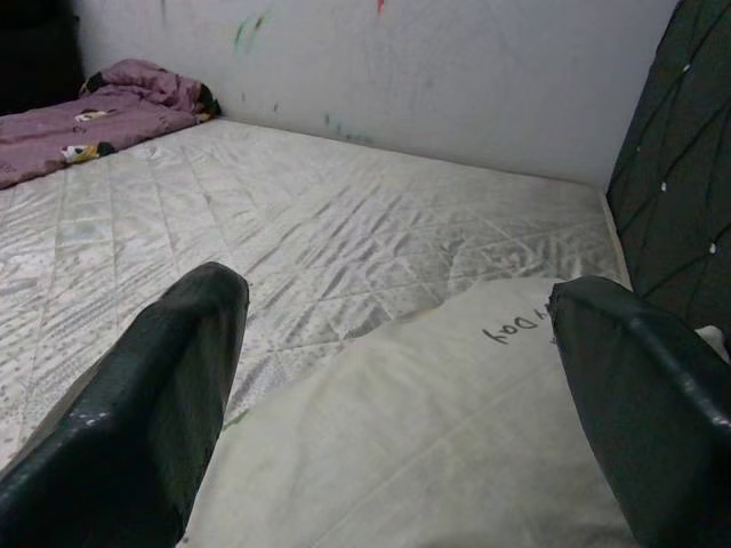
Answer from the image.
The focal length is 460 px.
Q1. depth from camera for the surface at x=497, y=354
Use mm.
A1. Somewhere near 423 mm.

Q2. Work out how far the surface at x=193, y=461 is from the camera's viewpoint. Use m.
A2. I'd estimate 0.075 m.

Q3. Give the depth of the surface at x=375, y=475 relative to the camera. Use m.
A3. Looks like 0.314 m.

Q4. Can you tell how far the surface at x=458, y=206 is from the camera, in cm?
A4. It's roughly 110.5 cm from the lens.

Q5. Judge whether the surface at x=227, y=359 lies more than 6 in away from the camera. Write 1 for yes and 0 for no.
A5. 0

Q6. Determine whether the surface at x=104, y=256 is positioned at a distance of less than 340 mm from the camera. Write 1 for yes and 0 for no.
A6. 0

